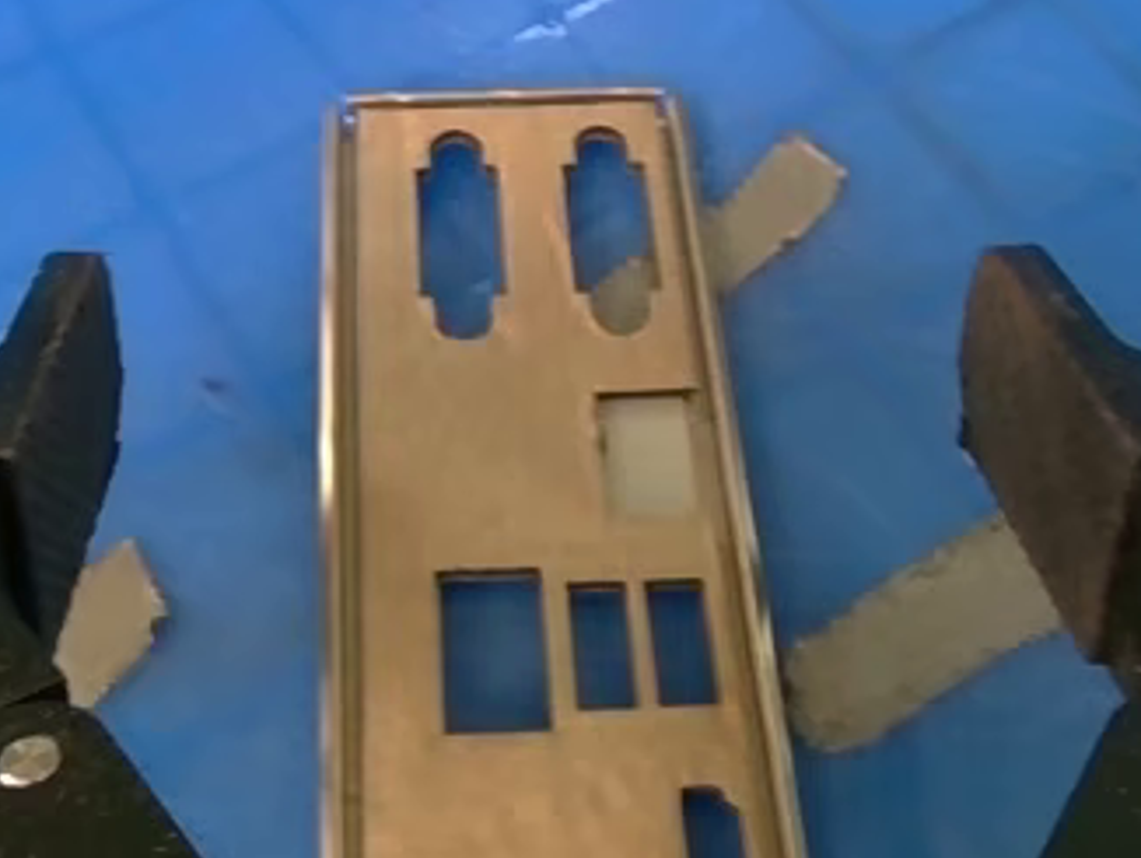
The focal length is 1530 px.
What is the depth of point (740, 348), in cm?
24.2
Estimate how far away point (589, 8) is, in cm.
28.6
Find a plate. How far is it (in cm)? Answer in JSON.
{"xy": [540, 414], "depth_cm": 23.3}
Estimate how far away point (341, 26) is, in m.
0.284
